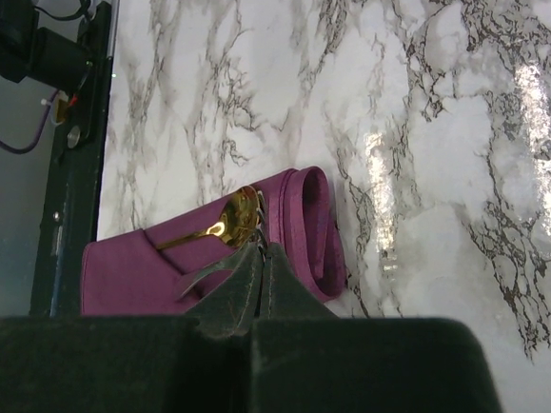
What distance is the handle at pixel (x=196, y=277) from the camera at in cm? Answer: 26.5 cm
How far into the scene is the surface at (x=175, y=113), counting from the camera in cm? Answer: 35.4 cm
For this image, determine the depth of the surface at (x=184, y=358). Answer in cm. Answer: 4.0 cm
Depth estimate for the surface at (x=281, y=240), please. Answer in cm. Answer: 20.9 cm
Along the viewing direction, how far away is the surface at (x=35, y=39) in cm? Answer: 42.3 cm
